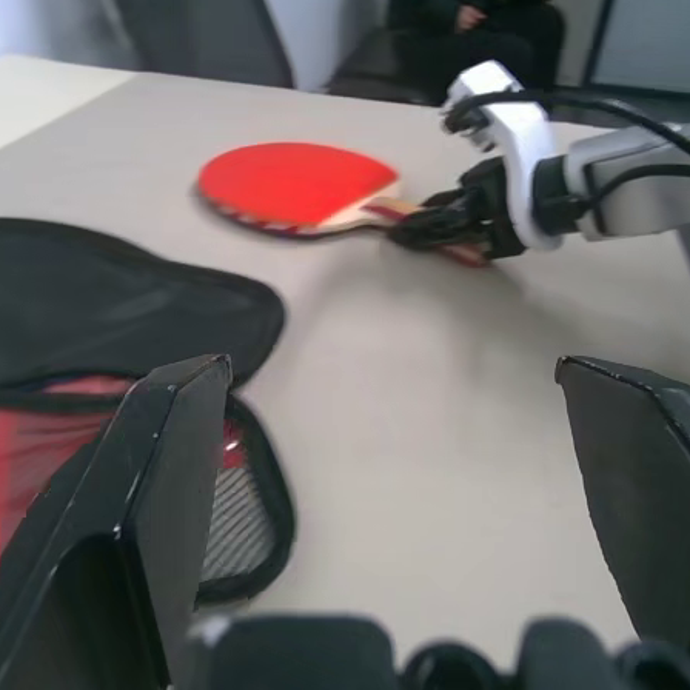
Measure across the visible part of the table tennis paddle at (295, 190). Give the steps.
Physical span ≈ 17.5 cm
Endpoints: (199, 190), (399, 190)
Apparent span = 399 - 199 = 200 px
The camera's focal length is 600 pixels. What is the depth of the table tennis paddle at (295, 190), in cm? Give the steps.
Distance = focal length · physical span / apparent span = 600 · 17.5 / 200 = 52.5 cm
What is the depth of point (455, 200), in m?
0.43
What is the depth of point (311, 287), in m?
0.43
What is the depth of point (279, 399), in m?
0.33
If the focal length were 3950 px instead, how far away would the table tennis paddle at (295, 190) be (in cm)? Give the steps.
Distance = focal length · physical span / apparent span = 3950 · 17.5 / 200 = 345.6 cm
